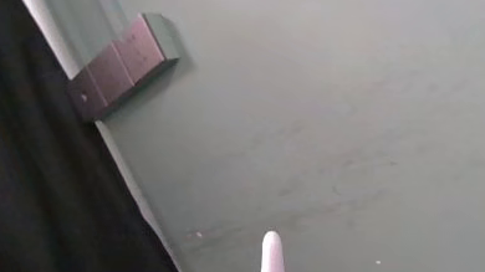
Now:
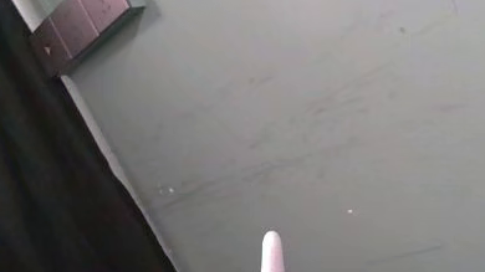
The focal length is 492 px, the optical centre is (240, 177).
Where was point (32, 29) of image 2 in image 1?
[71, 77]
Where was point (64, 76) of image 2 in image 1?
[98, 122]
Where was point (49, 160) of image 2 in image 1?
[81, 203]
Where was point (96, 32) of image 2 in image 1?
[131, 82]
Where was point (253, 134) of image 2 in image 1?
[281, 183]
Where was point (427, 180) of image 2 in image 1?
[457, 234]
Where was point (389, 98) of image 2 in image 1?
[419, 152]
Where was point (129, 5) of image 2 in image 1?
[164, 57]
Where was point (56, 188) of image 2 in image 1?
[87, 230]
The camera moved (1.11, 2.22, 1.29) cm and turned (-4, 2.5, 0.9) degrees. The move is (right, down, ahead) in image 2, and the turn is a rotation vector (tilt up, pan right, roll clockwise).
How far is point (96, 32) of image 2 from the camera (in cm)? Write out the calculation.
Same point in image 1: (131, 82)
Lens distortion: small
With the camera's turn undone = (131, 82) rotated by (4, -2.5, -0.9) degrees = (104, 47)
Disparity in y = 47 − 32 = 15 px
Pixels from centre = 47 − 177 = -130 px
Depth = (focal length × move down − pixels from centre × move ahead) / disparity = (492 × 2.22 − (-130) × 1.29) / 15 = (1092.24 − (-167.7)) / 15 = 1259.94 / 15 = 84.0 cm
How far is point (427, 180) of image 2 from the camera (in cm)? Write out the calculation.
Same point in image 1: (457, 234)
Lens distortion: small
With the camera's turn undone = (457, 234) rotated by (4, -2.5, -0.9) degrees = (431, 196)
Disparity in y = 196 − 180 = 16 px
Pixels from centre = 196 − 177 = 19 px
Depth = (focal length × move down − pixels from centre × move ahead) / disparity = (492 × 2.22 − 19 × 1.29) / 16 = (1092.24 − 24.51) / 16 = 1067.73 / 16 = 66.7 cm
